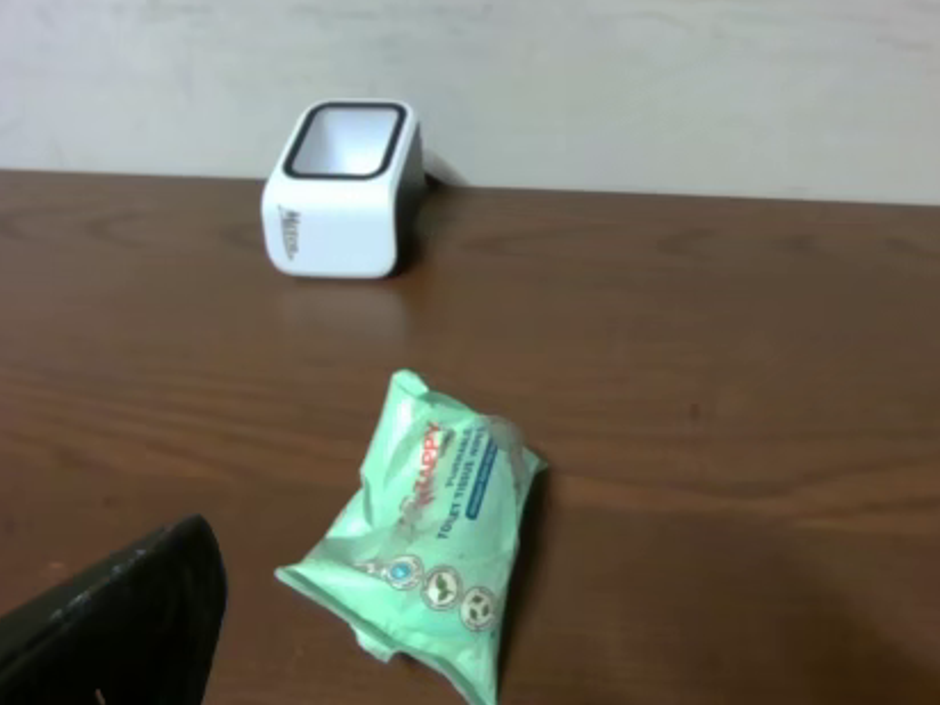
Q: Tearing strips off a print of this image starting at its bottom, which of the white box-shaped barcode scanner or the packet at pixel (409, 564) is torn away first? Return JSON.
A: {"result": "the packet"}
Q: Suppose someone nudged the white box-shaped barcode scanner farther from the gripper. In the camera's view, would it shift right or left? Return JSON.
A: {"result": "left"}
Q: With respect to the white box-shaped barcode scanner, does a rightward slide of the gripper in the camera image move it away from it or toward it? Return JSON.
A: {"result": "away from it"}
